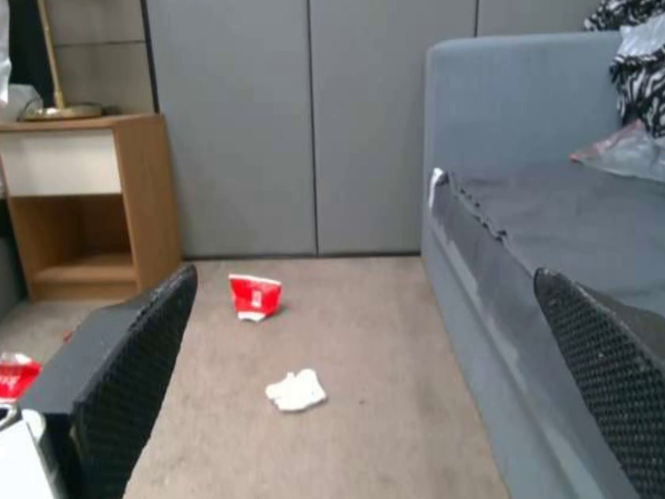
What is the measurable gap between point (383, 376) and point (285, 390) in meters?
0.230

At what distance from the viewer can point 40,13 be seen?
1376 mm

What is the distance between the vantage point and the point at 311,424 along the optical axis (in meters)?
0.791

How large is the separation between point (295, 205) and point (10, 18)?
1.083 m

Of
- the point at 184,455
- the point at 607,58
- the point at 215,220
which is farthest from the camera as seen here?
the point at 215,220

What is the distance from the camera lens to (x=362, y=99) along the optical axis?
4.700 ft

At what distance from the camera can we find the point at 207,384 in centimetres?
91.8

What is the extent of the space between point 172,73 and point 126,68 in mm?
170

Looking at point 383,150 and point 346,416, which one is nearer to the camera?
point 346,416

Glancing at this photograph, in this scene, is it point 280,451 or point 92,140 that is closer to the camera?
point 280,451

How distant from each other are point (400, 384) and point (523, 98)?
798mm

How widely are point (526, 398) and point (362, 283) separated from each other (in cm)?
83.7

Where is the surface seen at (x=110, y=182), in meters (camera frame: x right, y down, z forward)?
(-0.699, -0.158, 1.222)

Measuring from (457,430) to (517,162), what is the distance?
2.508 ft

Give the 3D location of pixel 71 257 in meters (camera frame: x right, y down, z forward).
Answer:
(-1.012, 0.023, 1.503)

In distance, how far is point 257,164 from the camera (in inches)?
60.25

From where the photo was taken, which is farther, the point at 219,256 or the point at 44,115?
the point at 219,256

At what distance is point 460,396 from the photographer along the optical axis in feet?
2.774

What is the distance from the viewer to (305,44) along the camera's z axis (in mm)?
1395

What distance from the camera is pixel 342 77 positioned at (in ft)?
4.644

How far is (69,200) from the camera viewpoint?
4.931ft

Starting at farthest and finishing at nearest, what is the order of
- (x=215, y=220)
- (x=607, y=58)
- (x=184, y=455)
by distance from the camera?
(x=215, y=220) → (x=607, y=58) → (x=184, y=455)

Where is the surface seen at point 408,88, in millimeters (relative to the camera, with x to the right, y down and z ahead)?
(273, -434, 1407)
